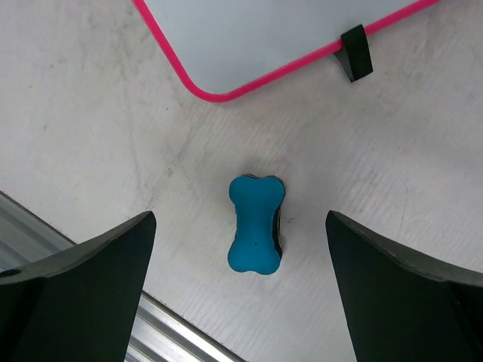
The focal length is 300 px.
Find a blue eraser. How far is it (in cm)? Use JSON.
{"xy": [257, 197], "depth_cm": 20.9}
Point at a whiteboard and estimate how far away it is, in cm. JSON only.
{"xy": [227, 48], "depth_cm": 18.0}
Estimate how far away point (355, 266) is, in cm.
11.3
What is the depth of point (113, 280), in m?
0.103
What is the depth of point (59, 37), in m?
0.249
